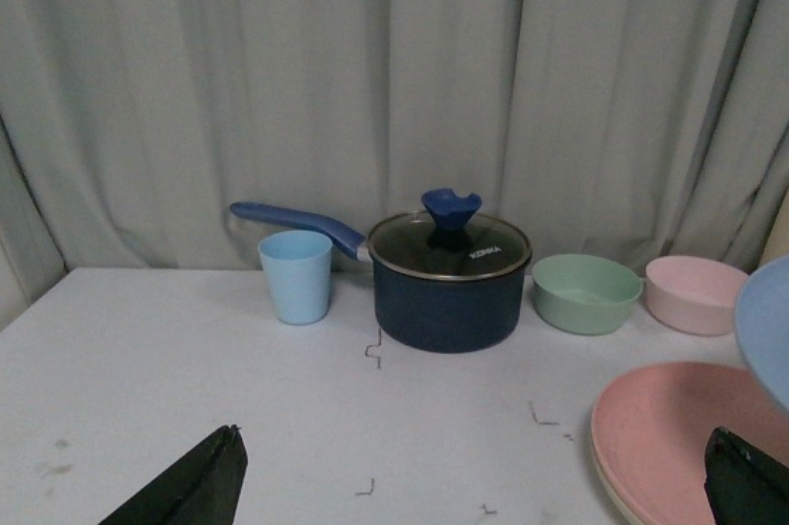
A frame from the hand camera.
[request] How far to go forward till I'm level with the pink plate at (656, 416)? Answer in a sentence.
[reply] The axial distance from the jaws to the pink plate at (656, 416) is 28.6 cm.
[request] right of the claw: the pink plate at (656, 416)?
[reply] yes
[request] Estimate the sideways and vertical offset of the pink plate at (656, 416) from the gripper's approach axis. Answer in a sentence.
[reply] The alignment correction needed for the pink plate at (656, 416) in the end effector's frame is 19.6 cm right and 24.1 cm down.
